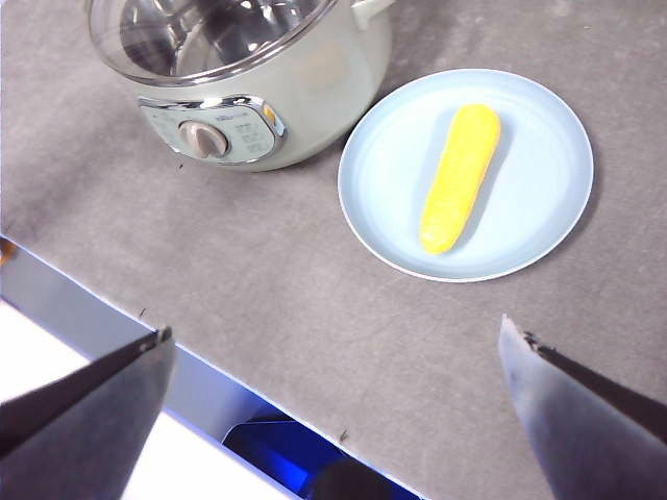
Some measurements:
is the yellow corn thinner than 1.5 cm across
Write 1 for yes and 0 for no.
0
How long is the yellow corn in reality?
About 13.0 cm.
Which one is more in the foreground, the light-blue plate or the sage-green steamer?
It looks like the sage-green steamer is nearer.
